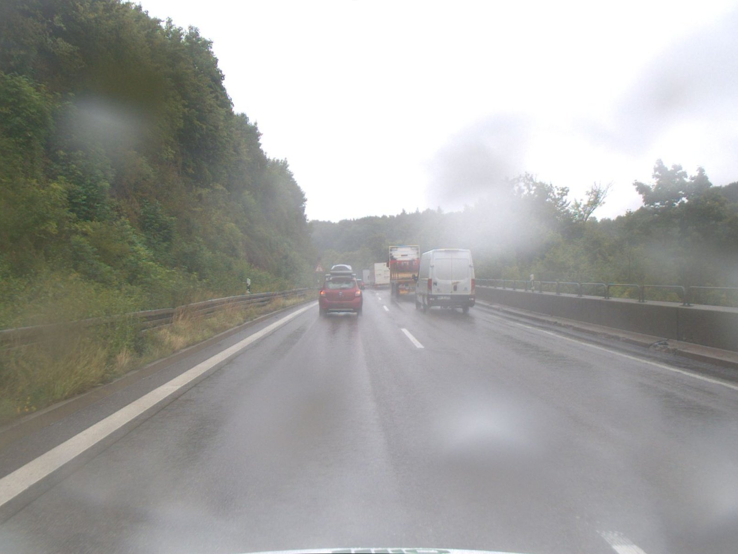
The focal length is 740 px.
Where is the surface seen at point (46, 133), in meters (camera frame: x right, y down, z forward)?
(-9.51, -4.02, 21.71)

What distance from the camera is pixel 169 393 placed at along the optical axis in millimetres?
9779

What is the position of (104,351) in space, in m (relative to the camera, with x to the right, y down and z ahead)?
(-3.67, 0.98, 10.23)

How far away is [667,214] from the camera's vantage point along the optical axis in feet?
126

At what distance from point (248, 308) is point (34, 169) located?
8.78 metres

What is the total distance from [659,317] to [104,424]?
43.5 ft

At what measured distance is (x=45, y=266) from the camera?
1787 centimetres

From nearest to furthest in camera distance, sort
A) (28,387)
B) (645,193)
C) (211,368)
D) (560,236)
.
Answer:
1. (28,387)
2. (211,368)
3. (645,193)
4. (560,236)

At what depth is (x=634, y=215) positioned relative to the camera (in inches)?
1531

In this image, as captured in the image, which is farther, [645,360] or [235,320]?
[235,320]

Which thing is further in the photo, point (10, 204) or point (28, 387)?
point (10, 204)

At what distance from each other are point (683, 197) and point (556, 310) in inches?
672

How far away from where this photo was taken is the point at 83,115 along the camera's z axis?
26198 millimetres

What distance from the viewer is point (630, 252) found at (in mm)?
45746

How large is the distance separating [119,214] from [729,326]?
2245cm

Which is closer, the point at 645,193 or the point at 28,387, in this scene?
the point at 28,387

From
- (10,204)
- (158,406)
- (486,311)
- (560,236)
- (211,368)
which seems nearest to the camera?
(158,406)

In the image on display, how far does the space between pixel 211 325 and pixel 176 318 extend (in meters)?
3.64

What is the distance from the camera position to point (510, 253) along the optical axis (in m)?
53.7

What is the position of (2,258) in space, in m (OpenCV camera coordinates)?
(-7.82, -0.37, 15.69)

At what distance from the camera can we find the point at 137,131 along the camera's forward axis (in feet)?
128

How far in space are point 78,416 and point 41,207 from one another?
405 inches

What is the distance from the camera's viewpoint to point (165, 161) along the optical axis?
41.9 m
